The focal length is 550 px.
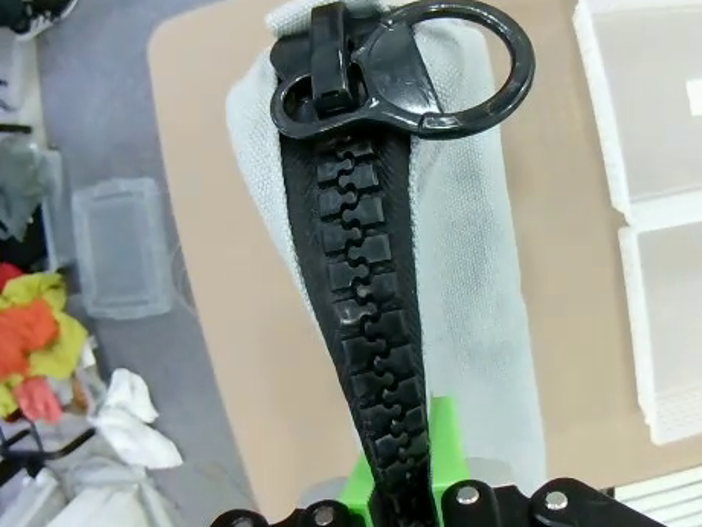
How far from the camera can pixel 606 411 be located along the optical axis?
0.53m

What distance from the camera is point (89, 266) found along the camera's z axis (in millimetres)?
1541

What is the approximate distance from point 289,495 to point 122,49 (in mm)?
1331

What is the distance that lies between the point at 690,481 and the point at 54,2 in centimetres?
191.3

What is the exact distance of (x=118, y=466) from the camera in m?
1.66

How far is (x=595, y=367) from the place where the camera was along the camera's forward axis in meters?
0.52

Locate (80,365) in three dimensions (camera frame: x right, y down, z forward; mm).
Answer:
(-803, 293, 1483)

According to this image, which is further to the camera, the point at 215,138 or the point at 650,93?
the point at 215,138

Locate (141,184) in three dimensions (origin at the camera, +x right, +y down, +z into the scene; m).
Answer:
(-0.587, -0.222, 1.464)

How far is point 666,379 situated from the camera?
508 millimetres

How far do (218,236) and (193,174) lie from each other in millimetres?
69

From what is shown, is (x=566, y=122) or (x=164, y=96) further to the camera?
(x=164, y=96)

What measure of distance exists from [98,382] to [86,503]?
0.45 metres

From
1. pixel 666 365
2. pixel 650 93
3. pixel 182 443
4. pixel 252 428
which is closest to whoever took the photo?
pixel 650 93

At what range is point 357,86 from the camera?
0.11 m

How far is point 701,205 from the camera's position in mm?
425

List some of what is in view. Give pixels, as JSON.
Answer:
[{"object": "pouch", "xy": [481, 257]}]

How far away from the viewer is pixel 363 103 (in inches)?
4.44
